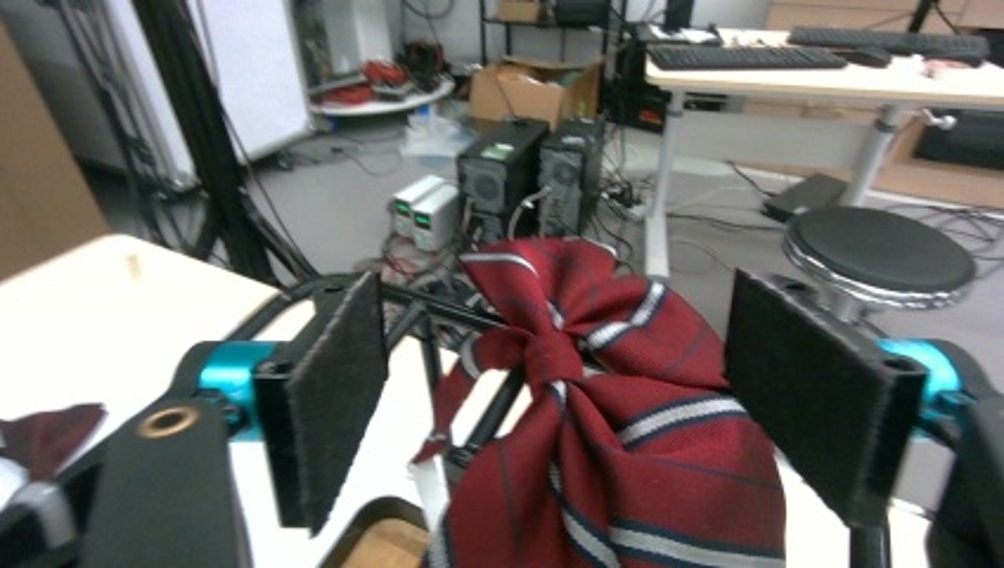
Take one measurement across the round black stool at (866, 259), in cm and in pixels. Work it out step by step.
Actual size ≈ 29.5 cm
Edge pixels: (807, 269), (957, 245)
Apparent size = √((957 − 807)² + (269 − 245)²) = 152 px
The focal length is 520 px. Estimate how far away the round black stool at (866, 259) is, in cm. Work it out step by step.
Depth = focal length × actual size ÷ apparent size = 520 × 29.5 ÷ 152 = 100.9 cm
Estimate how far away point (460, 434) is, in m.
0.364
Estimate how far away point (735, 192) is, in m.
2.066
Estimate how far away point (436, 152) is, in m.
2.430
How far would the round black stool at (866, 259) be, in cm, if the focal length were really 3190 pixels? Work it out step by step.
Depth = focal length × actual size ÷ apparent size = 3190 × 29.5 ÷ 152 = 619.1 cm
